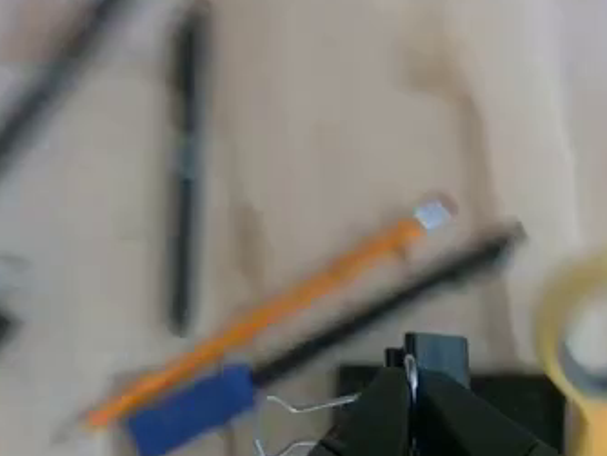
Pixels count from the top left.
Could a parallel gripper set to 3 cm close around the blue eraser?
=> yes
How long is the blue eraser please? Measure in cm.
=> 5.0
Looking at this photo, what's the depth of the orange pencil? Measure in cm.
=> 26.6
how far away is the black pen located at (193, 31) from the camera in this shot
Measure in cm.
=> 25.1
